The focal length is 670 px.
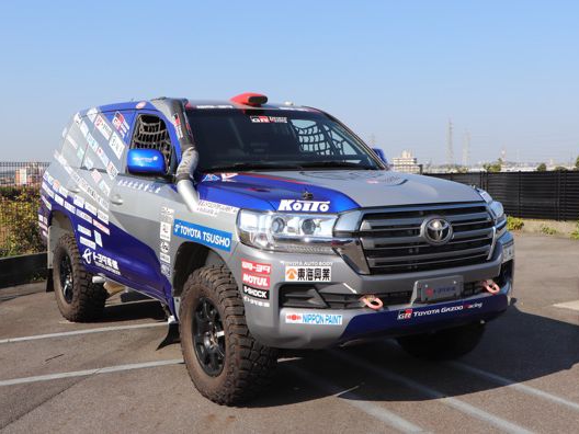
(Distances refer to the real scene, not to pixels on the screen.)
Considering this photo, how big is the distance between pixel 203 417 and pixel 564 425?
218 centimetres

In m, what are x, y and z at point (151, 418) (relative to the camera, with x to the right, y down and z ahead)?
(-0.86, 1.26, 4.17)

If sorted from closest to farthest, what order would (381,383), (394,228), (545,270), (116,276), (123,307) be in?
1. (394,228)
2. (381,383)
3. (116,276)
4. (123,307)
5. (545,270)

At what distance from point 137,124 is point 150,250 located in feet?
4.10

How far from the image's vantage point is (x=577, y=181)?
628 inches

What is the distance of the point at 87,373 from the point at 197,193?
5.87ft

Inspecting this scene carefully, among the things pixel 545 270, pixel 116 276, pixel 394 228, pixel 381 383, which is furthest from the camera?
pixel 545 270

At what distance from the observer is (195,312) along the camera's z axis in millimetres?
4553

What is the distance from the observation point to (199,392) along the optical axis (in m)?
4.62

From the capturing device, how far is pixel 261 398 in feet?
14.6

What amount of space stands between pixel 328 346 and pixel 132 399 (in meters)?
1.51

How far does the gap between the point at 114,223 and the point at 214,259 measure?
162 centimetres

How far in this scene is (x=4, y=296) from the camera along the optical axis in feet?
28.9

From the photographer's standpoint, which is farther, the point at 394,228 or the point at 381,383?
the point at 381,383

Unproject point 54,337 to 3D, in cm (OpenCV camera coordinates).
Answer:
(-226, 116, 641)

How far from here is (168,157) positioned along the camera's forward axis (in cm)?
519

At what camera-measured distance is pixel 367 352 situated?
18.7 feet

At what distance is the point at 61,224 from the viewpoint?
7.14 metres

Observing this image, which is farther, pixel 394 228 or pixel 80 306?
pixel 80 306

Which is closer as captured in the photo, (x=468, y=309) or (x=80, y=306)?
(x=468, y=309)

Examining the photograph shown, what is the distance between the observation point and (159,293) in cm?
519

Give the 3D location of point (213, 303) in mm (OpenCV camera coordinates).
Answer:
(-486, 549, 4244)

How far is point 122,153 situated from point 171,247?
1496mm
